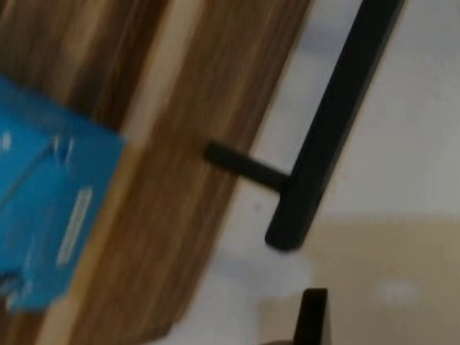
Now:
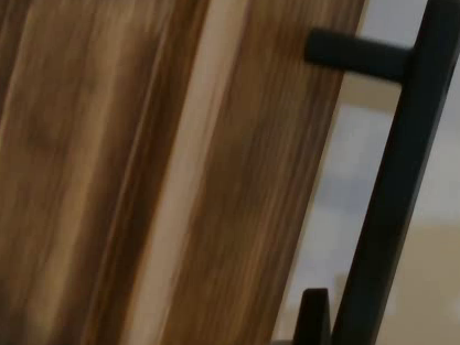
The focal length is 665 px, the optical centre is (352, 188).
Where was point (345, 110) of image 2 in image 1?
out of view
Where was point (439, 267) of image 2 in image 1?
[399, 112]
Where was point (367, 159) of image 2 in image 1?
[349, 14]
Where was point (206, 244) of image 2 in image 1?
[214, 28]
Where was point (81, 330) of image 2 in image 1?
[107, 67]
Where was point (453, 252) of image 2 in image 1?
[413, 101]
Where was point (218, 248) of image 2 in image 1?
[222, 38]
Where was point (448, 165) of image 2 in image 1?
[418, 25]
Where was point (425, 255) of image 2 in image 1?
[388, 101]
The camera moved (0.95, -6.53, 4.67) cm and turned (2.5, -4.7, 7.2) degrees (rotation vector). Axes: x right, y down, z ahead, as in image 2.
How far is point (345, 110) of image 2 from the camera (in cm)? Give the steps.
Same point in image 1: out of view, so can't triangulate
Depth ≈ 31.9 cm
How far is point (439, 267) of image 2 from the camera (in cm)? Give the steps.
Same point in image 1: (399, 112)
Lens distortion: small
With the camera's turn undone = (399, 112) rotated by (-2.5, 4.7, -7.2) degrees = (446, 132)
Disparity in y = 132 − 267 = -135 px
Pixels from centre = 132 − 188 = -56 px
Depth = (focal length × move down − pixels from centre × move ahead) / disparity = (665 × (-6.53) − (-56) × 4.67) / (-135) = (-4342.45 − (-261.52)) / (-135) = -4080.93 / (-135) = 30.2 cm
